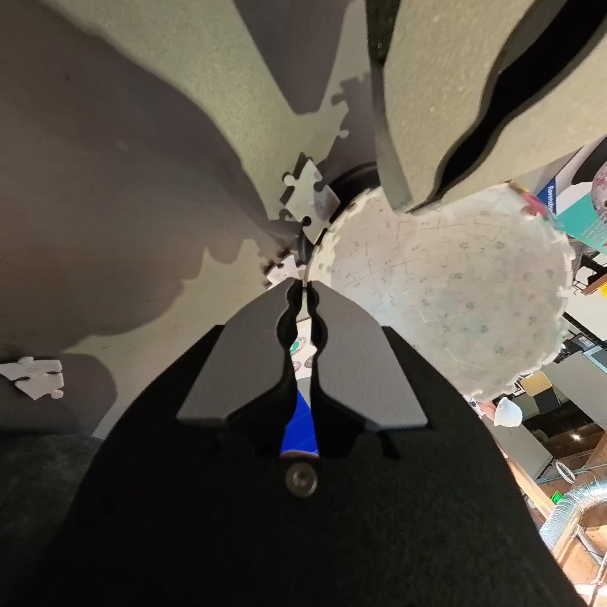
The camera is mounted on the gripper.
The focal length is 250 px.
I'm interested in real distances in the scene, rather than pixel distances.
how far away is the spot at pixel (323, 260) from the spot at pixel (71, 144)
12.0cm
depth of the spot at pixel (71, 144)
8.9cm
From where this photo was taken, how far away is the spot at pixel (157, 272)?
14.1cm
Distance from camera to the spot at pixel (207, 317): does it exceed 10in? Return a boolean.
false
